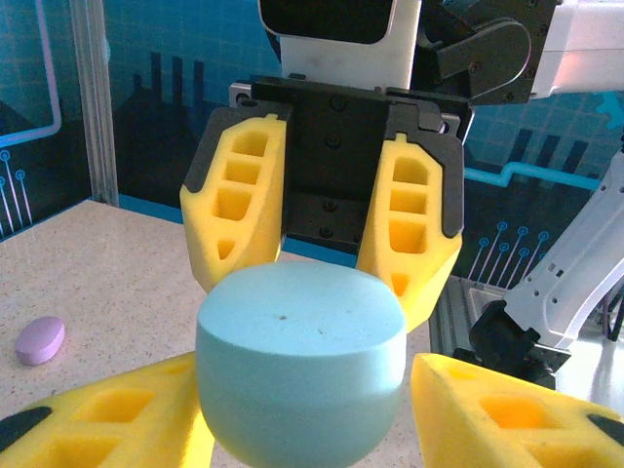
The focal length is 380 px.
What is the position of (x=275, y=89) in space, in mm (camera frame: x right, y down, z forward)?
(-13, -53, 138)

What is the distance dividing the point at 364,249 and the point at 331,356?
54mm

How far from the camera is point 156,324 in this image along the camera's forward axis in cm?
51.4

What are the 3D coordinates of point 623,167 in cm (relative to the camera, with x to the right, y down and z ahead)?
(27.9, -5.9, 33.6)

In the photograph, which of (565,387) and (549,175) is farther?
(549,175)

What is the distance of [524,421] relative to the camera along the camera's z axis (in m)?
0.067

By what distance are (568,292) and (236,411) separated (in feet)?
1.281

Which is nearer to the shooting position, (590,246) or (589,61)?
(589,61)

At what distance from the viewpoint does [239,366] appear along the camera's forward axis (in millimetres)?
63

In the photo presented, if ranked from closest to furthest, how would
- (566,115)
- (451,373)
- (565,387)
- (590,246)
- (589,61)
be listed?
(451,373) < (589,61) < (590,246) < (565,387) < (566,115)

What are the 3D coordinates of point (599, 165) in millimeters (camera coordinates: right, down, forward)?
(466, -111, 608)

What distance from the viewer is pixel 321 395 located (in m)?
0.062

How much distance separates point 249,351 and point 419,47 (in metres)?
0.193

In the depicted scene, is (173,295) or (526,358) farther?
(173,295)

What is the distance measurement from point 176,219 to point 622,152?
0.727 m

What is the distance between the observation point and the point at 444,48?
191 millimetres

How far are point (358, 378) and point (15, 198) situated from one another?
78.4 cm

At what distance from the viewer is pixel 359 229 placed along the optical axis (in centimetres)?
17.0

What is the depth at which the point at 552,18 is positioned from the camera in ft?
0.678

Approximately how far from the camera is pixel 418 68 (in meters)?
0.207

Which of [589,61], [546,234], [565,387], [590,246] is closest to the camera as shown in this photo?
[589,61]

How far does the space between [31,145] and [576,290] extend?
0.820 m

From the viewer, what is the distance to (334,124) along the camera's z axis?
144mm
